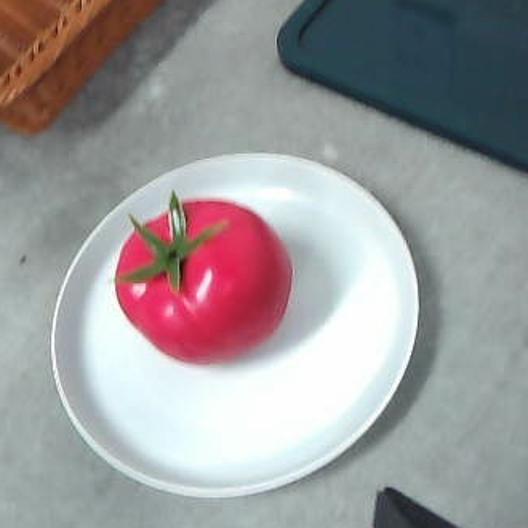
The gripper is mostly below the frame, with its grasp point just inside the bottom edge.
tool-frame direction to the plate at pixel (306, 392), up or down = Down.
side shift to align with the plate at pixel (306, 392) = Right by 7.0 cm.
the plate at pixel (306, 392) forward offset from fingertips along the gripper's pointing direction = 20.8 cm.
